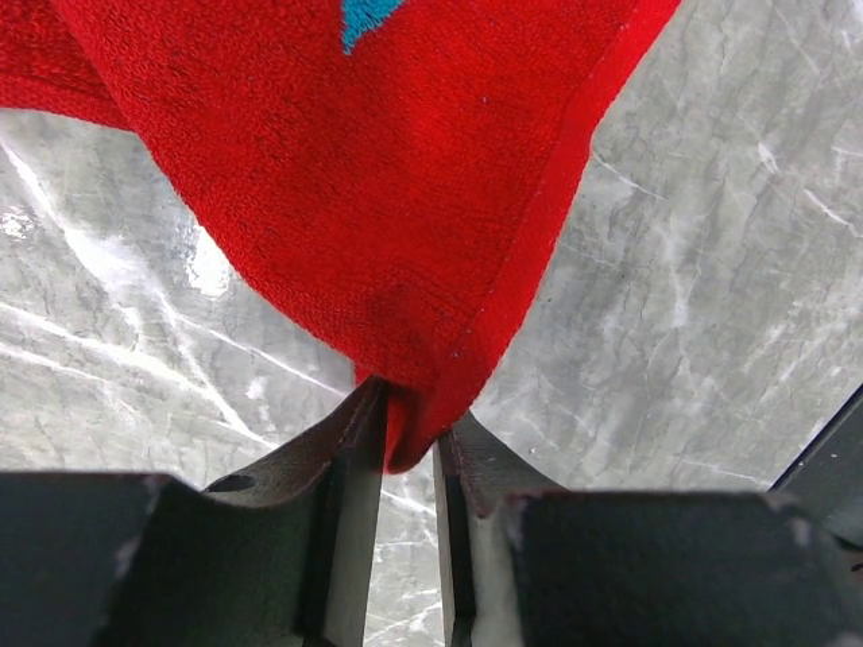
Input: From fingertips to the red towel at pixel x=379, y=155, what's the distance?
A. 129 millimetres
B. 31 millimetres
C. 63 millimetres
Output: C
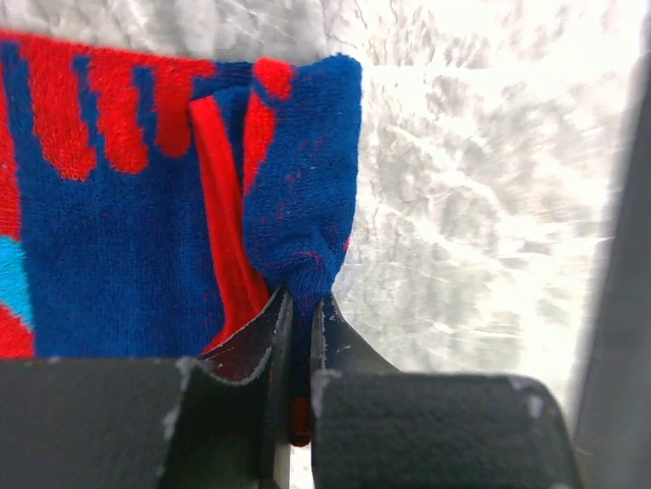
Input: From fingertips to the towel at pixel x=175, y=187, what's the distance?
A. 42 millimetres
B. 21 millimetres
C. 60 millimetres
D. 30 millimetres
Output: C
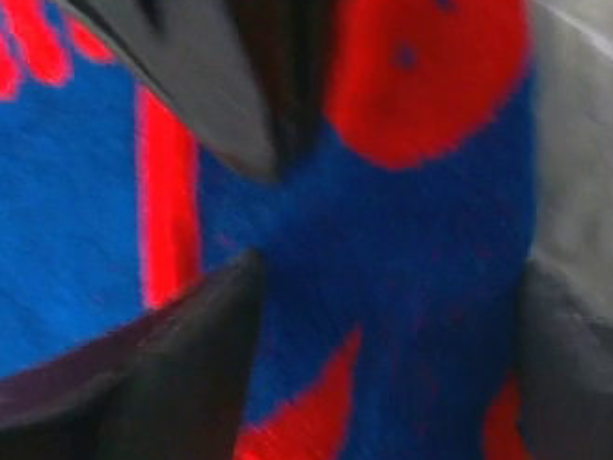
Input: From fingertips to the towel at pixel x=17, y=202, what's the distance?
A. 44 millimetres
B. 95 millimetres
Output: B
